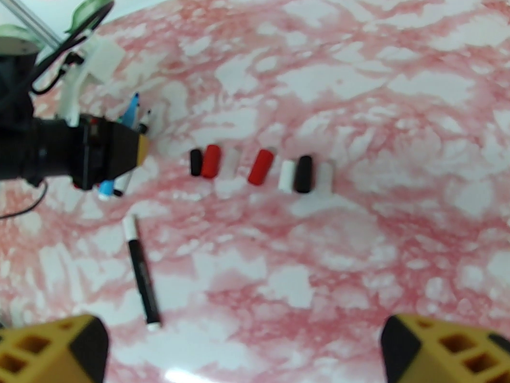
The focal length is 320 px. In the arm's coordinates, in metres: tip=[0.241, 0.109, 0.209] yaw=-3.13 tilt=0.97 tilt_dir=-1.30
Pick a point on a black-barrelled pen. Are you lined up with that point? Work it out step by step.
Black-barrelled pen: pixel (141, 274)
Where the gripper would land if lowered straight down: (328, 327)
Error right in the image ~ -0.204 m
Error up in the image ~ 0.061 m
Image right, in the arm's axes = (cos(yaw), sin(yaw)) = (cos(-3.13), sin(-3.13)) = (-1.000, -0.012)
Image up, in the arm's axes = (-sin(yaw), cos(yaw)) = (0.012, -1.000)
Move = error right * image right + error up * image up = -0.204 * (-1.000, -0.012) + 0.061 * (0.012, -1.000) = (0.205, -0.059) m
New position = tip + move = (0.241, 0.109) + (0.205, -0.059) = (0.446, 0.050) m
Length of the move = sqrt(0.205**2 + (-0.059)**2) = 0.213 m
Lined up (within 0.02 m)? 0.213 >= 0.02, so no
